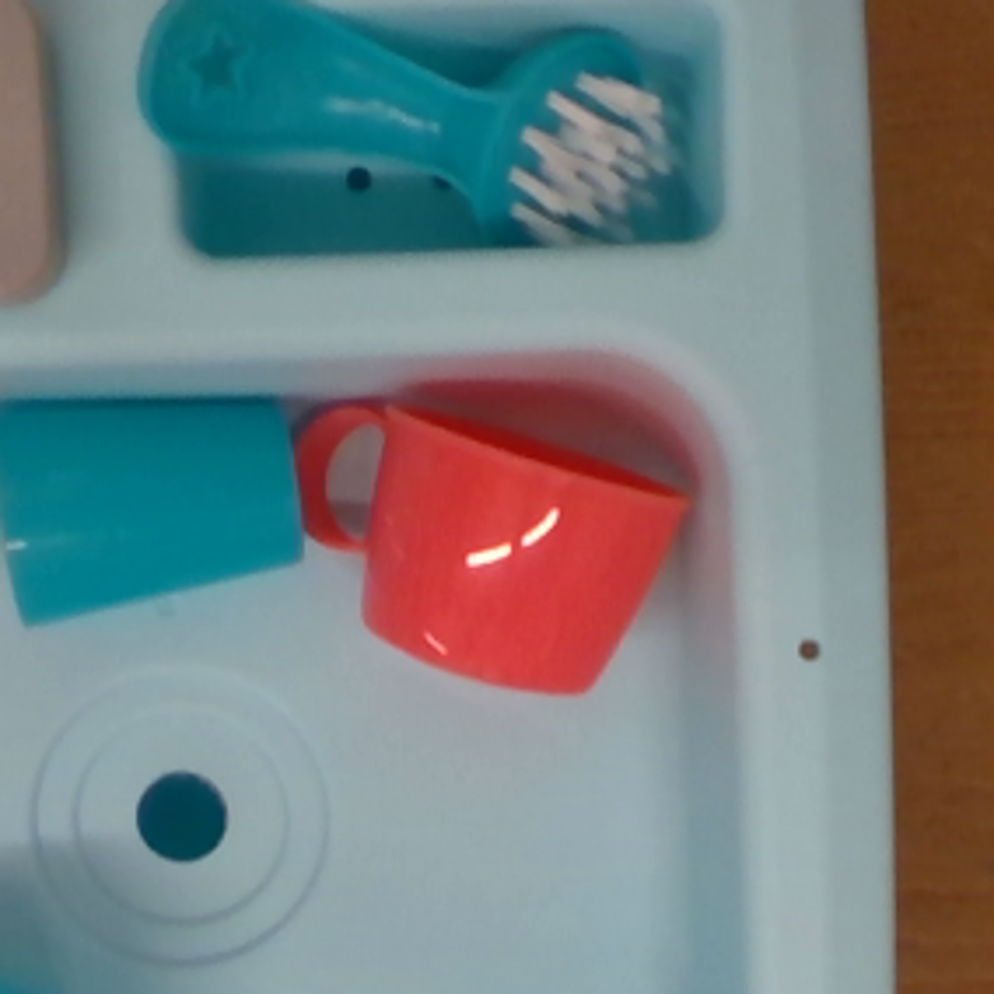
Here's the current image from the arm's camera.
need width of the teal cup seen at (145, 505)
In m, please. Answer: Just about 0.035 m.
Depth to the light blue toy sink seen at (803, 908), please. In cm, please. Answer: It's roughly 36.6 cm from the lens.
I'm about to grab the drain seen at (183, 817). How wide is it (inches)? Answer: roughly 0.7 in
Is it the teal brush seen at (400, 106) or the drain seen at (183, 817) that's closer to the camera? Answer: The teal brush.
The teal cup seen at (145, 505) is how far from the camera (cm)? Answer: 38.5 cm.
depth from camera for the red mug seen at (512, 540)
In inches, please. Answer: 14.6 in.
